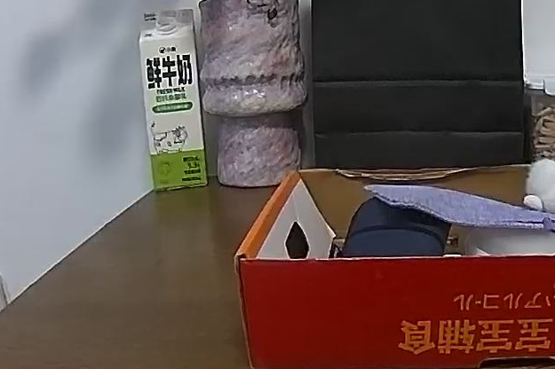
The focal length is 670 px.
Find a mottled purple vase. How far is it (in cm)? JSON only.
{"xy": [252, 62], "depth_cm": 76.3}
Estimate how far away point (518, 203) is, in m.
0.567
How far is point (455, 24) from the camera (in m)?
0.745
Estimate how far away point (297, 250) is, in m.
0.462
